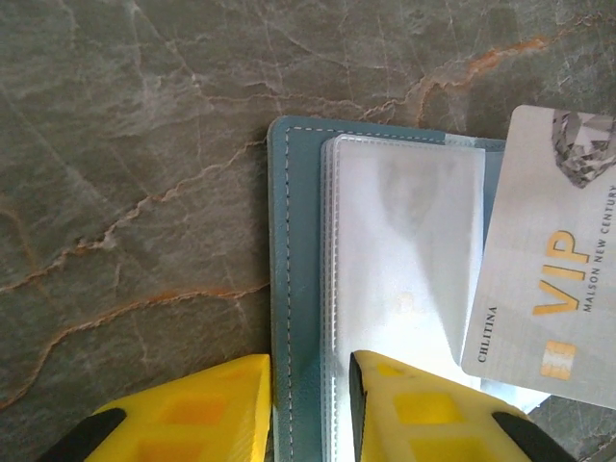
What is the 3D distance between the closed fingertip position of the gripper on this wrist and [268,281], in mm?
25

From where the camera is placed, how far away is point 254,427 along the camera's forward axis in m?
0.076

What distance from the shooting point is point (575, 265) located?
0.112 meters

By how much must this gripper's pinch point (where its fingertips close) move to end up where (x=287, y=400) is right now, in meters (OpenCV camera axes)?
(-0.005, 0.008, 0.001)

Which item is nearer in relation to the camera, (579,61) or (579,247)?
(579,247)

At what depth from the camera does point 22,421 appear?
7.0 centimetres

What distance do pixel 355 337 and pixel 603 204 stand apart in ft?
0.276

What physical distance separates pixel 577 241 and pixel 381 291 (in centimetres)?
6.3

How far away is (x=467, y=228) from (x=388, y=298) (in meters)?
0.036

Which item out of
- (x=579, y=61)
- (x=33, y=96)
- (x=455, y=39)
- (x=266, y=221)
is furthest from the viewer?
(x=579, y=61)

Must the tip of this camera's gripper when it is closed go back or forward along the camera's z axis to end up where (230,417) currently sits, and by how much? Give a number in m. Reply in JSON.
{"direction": "back", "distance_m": 0.031}

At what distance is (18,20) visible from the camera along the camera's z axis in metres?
0.067

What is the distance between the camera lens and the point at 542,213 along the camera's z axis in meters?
0.113

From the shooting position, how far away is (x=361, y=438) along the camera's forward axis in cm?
7.4

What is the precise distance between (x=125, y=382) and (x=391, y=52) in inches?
4.33

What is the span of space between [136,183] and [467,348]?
106 millimetres

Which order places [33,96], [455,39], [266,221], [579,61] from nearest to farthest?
[33,96] < [266,221] < [455,39] < [579,61]

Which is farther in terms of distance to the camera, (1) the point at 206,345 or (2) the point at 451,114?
(2) the point at 451,114

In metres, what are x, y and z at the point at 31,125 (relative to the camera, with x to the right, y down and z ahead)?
(-0.050, -0.019, 0.068)

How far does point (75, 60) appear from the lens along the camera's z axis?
0.234 feet

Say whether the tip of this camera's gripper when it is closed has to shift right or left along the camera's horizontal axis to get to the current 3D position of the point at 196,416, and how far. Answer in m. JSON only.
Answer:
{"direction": "left", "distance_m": 0.022}

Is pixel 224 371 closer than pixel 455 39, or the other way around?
pixel 224 371

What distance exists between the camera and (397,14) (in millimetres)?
111

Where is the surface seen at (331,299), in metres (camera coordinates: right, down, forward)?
(0.007, 0.017, 0.094)

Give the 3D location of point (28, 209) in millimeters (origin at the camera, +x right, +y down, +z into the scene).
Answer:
(-50, -4, 69)

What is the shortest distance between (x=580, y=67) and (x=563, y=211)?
9.7 cm

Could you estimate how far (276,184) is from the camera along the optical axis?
8.8cm
